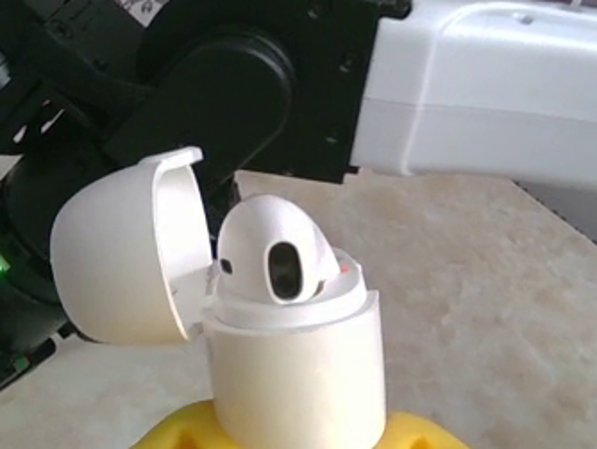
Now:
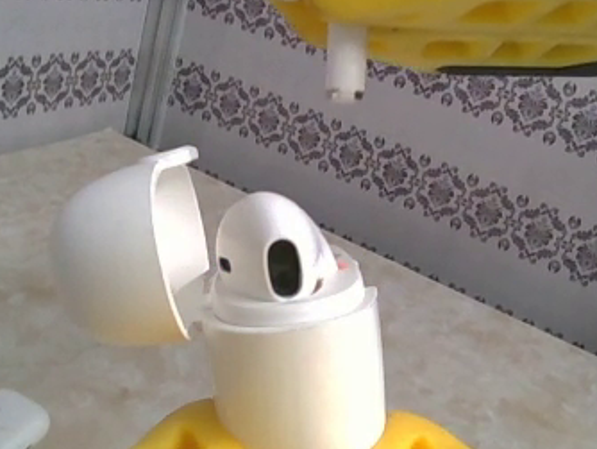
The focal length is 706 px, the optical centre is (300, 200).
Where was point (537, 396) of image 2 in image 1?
out of view
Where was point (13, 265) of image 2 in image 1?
hidden
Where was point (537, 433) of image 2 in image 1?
out of view
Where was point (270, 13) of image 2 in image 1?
out of view
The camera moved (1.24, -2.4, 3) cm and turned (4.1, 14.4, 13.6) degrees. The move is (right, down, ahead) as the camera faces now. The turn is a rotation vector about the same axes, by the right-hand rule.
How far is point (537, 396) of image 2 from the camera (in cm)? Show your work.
Same point in image 1: out of view, so can't triangulate
Depth by eye ≈ 61.4 cm
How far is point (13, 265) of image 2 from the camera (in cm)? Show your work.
Same point in image 1: hidden, so can't triangulate
Depth by eye ≈ 58.3 cm
